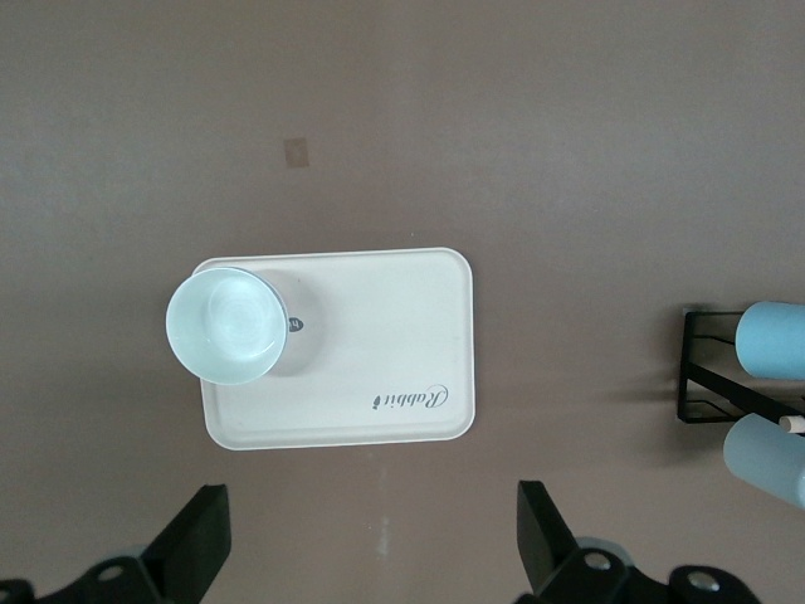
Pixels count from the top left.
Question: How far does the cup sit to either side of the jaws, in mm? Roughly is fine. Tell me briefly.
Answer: From here, 180mm left.

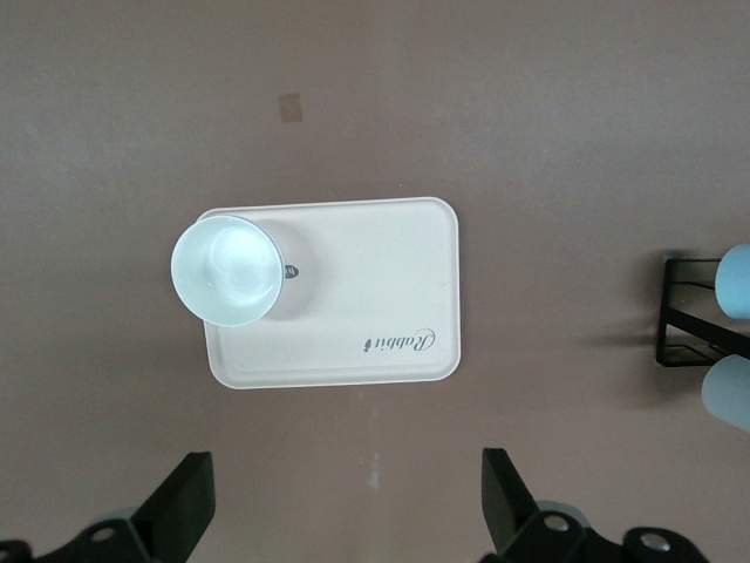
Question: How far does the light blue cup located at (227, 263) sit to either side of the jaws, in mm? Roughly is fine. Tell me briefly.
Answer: From here, 162mm left.

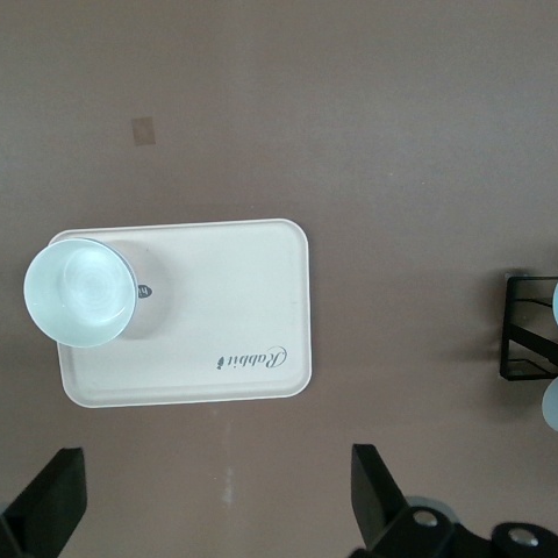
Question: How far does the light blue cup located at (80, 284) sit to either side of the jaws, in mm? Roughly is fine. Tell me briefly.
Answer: From here, 184mm left.

